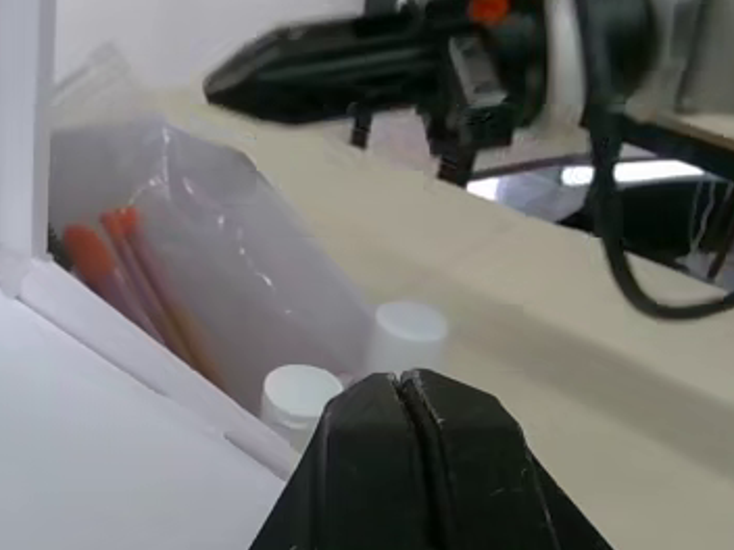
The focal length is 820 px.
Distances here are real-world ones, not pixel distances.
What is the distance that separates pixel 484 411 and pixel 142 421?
0.127 metres

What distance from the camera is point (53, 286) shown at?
215 mm

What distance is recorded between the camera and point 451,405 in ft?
0.263

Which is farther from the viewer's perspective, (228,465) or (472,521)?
(228,465)

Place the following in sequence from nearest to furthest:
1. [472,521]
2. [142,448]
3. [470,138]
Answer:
[472,521] → [142,448] → [470,138]

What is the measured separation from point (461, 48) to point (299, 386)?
4.61 inches

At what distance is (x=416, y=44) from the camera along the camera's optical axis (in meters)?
0.267

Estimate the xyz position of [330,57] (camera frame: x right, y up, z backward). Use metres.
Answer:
(-0.013, 0.072, -0.278)

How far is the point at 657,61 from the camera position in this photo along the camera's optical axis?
0.271m

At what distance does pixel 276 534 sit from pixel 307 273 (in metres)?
0.230

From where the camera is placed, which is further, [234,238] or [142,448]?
[234,238]

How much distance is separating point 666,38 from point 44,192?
19.2 cm

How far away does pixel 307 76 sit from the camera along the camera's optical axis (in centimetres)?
28.4

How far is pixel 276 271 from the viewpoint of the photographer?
0.304 metres

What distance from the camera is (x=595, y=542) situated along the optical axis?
0.068 meters

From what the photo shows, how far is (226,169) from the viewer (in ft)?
1.003

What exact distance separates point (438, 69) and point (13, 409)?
6.55 inches

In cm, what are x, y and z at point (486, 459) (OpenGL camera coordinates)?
(1.0, -1.6, -7.2)

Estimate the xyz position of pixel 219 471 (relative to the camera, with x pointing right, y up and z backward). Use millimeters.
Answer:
(-33, -43, -178)

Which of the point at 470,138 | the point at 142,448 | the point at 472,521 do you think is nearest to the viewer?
the point at 472,521

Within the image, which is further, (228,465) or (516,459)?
(228,465)

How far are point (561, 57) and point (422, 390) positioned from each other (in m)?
0.200

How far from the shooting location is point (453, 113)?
270mm
